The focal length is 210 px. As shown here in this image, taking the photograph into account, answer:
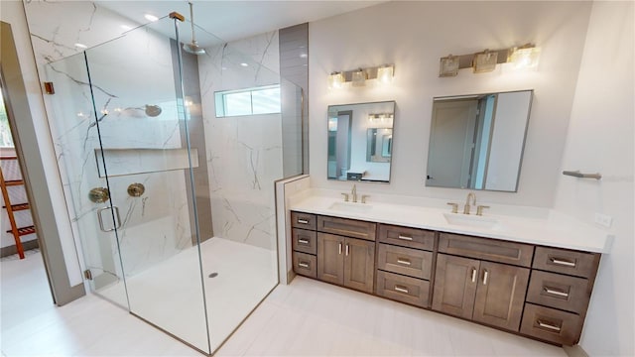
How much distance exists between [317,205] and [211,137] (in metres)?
1.69

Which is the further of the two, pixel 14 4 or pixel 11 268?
pixel 11 268

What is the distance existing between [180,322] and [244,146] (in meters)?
1.96

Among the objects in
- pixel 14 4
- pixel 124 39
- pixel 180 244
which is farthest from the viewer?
pixel 180 244

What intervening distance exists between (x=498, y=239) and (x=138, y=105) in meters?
3.66

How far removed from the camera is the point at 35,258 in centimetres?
271

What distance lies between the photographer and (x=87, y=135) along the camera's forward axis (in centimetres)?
200

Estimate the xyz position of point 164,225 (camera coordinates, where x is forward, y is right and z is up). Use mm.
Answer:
(2572, -1904, -585)

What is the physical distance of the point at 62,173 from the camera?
187cm

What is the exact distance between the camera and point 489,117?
185cm

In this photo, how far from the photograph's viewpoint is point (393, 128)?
7.12 feet

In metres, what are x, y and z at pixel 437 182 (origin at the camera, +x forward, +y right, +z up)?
(2.08, 1.20, -0.04)

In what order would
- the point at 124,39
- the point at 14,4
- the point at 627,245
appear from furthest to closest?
the point at 124,39 > the point at 14,4 > the point at 627,245

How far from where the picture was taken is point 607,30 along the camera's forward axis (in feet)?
4.58

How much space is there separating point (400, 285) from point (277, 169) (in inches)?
72.2

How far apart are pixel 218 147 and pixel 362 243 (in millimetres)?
2196

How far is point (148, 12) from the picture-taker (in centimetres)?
214

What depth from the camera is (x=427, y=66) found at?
1.98 metres

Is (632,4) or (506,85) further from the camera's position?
(506,85)

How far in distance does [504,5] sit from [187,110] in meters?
3.18

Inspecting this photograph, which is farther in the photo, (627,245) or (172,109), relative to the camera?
(172,109)

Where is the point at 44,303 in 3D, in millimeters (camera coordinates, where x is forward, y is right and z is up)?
(1934, -2552, -1172)

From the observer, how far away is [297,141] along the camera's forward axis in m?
2.61
